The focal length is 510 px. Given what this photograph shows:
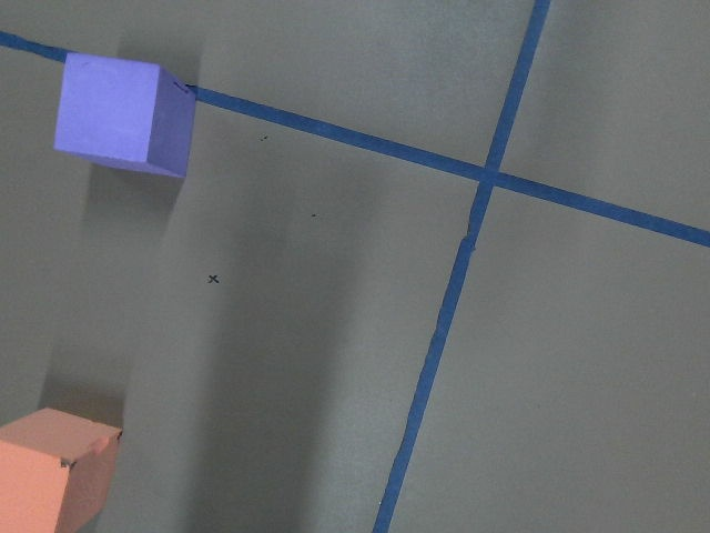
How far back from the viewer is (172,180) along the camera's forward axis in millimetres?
370

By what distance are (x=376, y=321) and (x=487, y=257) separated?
90 mm

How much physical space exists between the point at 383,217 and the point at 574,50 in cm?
17.5

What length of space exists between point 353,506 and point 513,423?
0.129m

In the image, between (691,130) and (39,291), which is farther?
(39,291)

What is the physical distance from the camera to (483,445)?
1.191 ft

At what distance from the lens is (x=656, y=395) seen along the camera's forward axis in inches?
14.03

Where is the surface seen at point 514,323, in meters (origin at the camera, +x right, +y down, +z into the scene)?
(0.112, 0.042, 0.360)

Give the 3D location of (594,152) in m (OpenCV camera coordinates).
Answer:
(0.166, -0.078, 0.355)

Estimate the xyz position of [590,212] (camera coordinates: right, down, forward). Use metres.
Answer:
(0.164, -0.036, 0.356)

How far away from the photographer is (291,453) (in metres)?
0.370

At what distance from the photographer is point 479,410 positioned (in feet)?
1.190

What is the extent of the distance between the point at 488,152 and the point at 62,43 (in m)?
0.318

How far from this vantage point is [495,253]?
360mm

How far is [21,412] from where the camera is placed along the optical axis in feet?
1.244

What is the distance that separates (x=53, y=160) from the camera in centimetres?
37.4

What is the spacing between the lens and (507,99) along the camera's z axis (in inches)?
14.04

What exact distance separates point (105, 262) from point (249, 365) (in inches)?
5.09

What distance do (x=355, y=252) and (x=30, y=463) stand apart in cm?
24.4
